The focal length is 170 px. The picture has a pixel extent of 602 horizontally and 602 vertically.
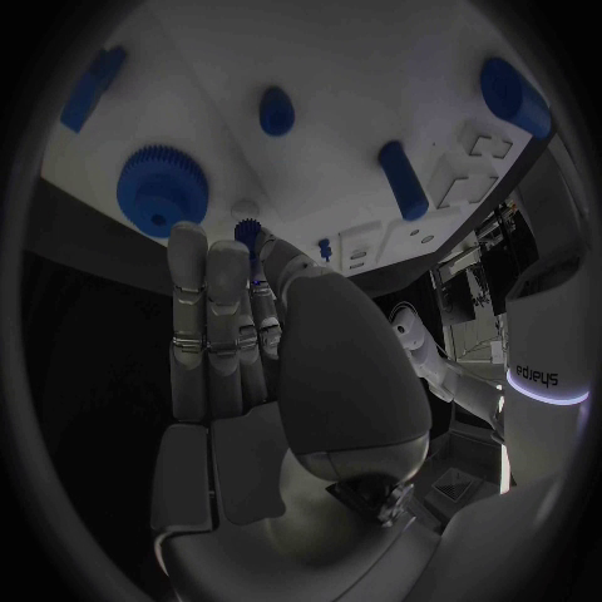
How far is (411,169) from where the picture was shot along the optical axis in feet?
0.241

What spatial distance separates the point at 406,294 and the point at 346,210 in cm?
144.4

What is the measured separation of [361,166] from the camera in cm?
9.1

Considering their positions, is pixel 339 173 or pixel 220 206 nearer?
pixel 339 173

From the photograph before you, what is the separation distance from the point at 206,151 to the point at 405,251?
1.001 feet

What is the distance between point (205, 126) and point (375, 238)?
202mm

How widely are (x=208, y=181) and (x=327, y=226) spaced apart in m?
0.122

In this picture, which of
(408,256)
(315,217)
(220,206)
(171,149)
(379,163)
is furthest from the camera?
(408,256)

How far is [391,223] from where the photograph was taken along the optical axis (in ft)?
0.591

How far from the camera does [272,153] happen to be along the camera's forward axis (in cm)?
7.6

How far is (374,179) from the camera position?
0.333 feet

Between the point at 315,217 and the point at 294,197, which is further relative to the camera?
the point at 315,217

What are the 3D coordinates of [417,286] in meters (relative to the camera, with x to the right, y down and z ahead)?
(1.084, -0.095, 1.291)

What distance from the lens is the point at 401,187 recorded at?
0.246 feet

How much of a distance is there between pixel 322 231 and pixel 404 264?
0.907 feet

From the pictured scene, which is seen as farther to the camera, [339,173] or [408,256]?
[408,256]

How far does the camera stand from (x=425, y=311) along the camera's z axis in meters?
1.216

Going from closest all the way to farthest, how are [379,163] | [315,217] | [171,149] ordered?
[171,149], [379,163], [315,217]

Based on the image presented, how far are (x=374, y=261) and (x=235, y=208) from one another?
0.807 ft

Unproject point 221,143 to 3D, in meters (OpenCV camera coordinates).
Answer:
(-0.043, -0.071, 0.074)

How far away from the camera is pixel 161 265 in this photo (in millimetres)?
158

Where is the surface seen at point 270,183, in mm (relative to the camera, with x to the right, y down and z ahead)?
(-16, -57, 94)

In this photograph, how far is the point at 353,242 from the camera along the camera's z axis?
196mm
